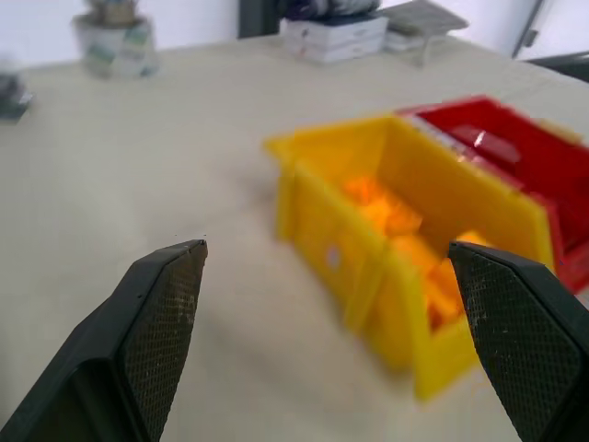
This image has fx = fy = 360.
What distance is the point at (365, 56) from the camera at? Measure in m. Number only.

0.647

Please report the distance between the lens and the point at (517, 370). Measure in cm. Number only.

7.1

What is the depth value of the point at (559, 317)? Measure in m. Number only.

0.062

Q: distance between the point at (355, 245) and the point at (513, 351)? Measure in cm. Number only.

12.3

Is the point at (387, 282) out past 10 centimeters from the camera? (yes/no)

Yes.

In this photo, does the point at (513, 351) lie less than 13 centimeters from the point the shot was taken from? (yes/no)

Yes.

